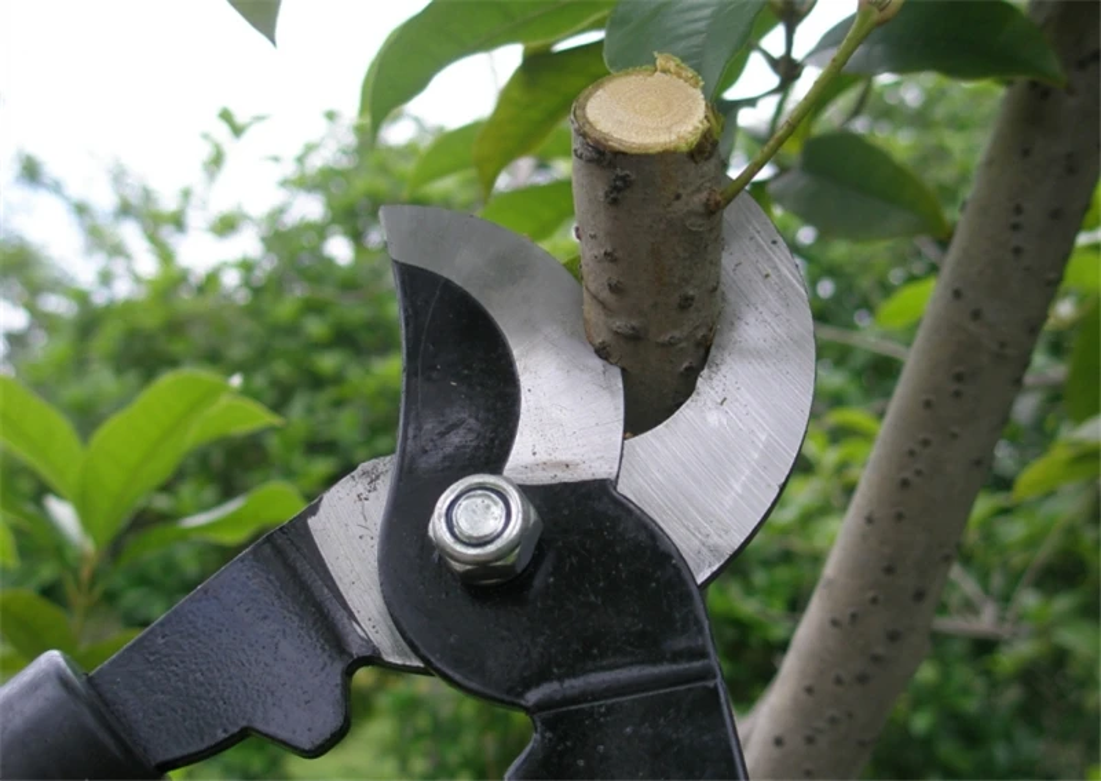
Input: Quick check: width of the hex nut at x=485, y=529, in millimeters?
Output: 15 mm.
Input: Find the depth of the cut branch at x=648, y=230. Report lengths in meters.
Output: 0.234 m.
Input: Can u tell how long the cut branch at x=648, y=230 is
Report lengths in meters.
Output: 0.052 m.
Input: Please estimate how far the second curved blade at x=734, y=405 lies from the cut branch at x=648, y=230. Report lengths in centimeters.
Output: 3.4 cm.
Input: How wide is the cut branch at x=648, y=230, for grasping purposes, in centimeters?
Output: 2.1 cm.
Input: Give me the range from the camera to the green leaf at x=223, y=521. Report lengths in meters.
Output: 0.439 m.
